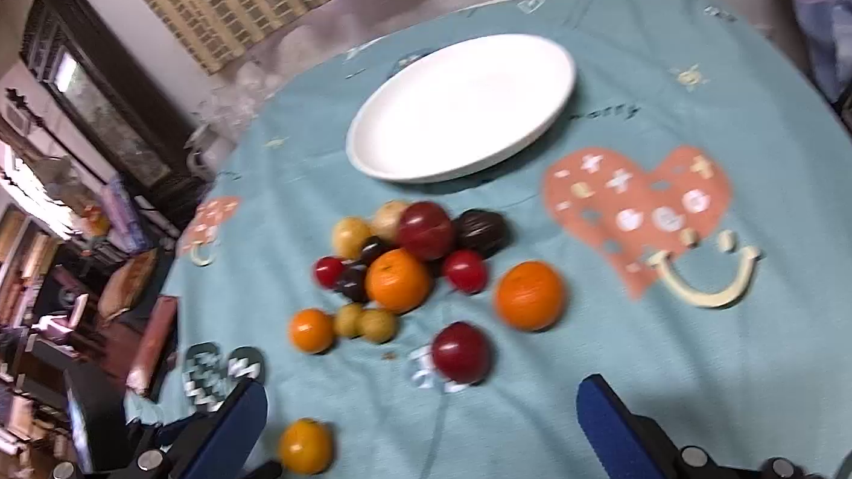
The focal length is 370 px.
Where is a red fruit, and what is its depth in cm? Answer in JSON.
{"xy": [460, 349], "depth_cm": 21.7}
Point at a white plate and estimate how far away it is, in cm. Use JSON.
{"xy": [481, 99], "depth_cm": 37.7}
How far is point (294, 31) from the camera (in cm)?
103.0
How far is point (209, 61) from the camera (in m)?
1.052
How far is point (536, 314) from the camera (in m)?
0.213
